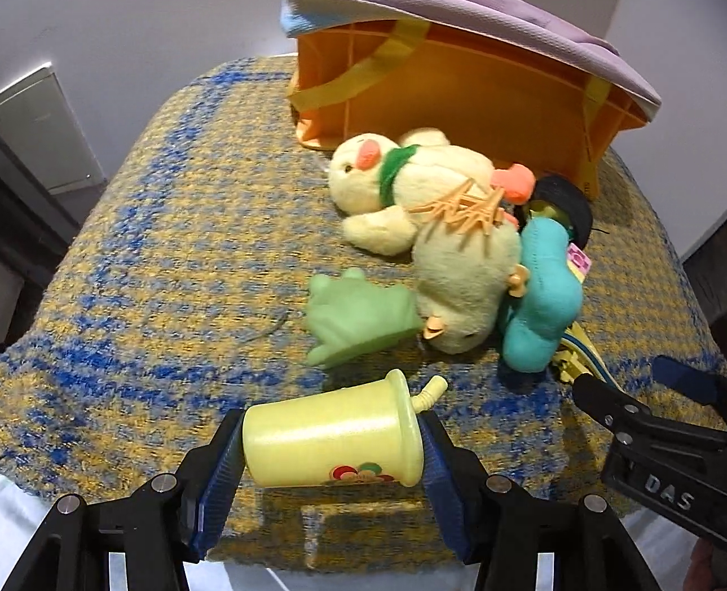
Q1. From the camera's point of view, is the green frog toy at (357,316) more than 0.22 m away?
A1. no

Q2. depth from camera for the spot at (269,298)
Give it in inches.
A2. 7.4 in

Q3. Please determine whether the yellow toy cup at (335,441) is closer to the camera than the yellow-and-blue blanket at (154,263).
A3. yes

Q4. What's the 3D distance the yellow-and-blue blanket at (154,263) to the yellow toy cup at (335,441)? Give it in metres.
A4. 0.172 m

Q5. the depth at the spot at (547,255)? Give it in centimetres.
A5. 14.5 cm

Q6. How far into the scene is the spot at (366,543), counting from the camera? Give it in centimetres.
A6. 12.7 cm

